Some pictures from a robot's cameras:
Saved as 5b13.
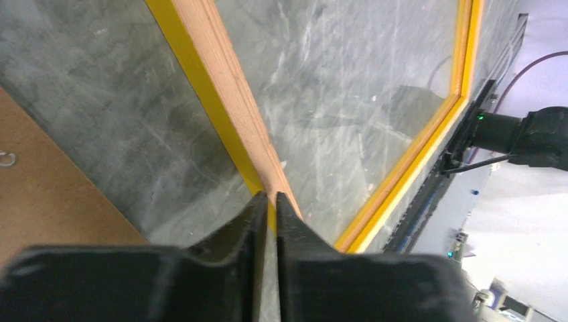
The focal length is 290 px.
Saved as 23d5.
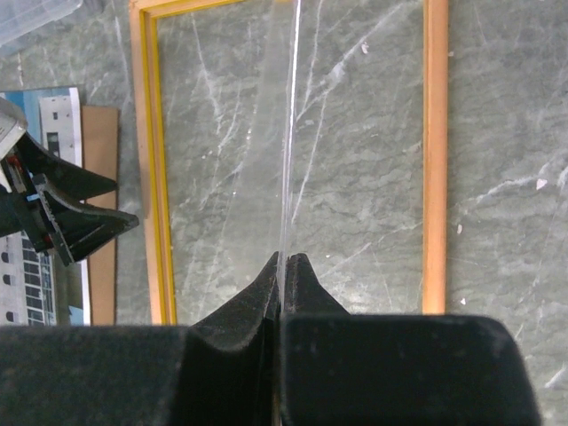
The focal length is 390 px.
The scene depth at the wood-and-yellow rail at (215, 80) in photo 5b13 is 5 inches.
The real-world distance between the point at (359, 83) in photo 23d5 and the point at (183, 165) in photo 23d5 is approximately 9 inches.
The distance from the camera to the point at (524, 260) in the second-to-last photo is 63 inches.
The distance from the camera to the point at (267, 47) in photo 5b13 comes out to 6 inches.
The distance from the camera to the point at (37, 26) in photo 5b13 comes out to 3 inches.
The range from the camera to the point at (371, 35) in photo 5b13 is 8 inches.
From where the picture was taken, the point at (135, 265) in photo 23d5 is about 20 inches away.
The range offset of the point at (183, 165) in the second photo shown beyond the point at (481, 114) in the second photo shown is 5 inches.
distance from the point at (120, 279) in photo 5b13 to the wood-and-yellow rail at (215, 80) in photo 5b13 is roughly 4 inches
